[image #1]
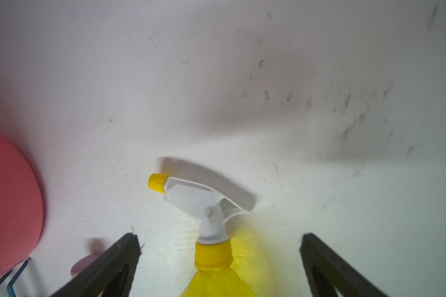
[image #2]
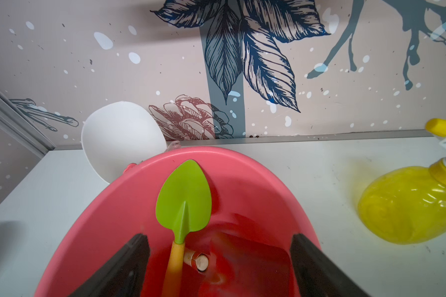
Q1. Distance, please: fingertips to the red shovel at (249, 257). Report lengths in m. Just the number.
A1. 0.092

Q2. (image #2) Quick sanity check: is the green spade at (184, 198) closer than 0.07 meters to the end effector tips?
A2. No

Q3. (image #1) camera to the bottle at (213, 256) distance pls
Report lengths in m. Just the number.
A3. 0.128

